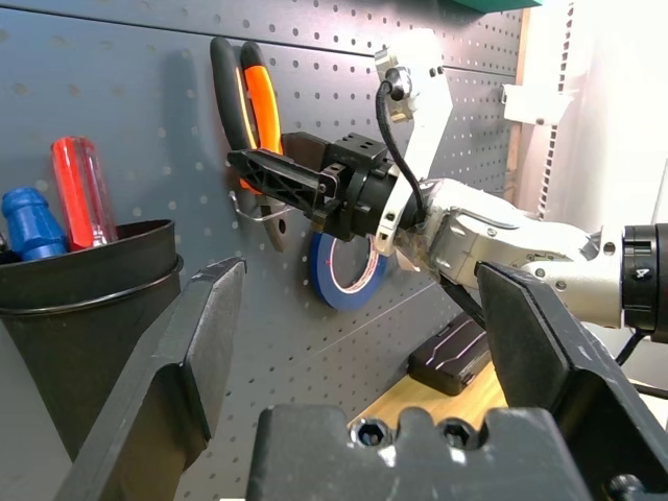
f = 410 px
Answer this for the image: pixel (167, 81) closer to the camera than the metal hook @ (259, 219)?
Yes
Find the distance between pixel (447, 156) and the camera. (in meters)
0.553 meters
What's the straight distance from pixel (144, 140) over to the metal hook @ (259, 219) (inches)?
4.2 inches
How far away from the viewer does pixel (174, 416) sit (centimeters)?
8.2 centimeters
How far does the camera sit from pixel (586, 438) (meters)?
0.077 meters
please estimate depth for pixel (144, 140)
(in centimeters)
26.2 centimeters
